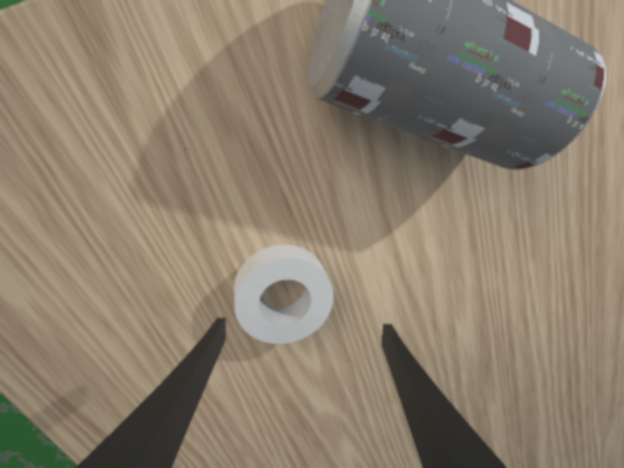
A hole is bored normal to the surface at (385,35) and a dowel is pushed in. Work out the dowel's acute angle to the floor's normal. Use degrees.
11

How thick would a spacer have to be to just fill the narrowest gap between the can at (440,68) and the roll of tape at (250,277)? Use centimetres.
8.5

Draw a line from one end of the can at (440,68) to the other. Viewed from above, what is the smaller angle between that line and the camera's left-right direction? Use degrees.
19

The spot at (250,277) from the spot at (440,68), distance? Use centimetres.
13.9

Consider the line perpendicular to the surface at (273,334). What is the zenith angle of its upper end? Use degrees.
0

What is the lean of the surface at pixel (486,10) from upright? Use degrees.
60

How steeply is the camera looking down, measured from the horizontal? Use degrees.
65

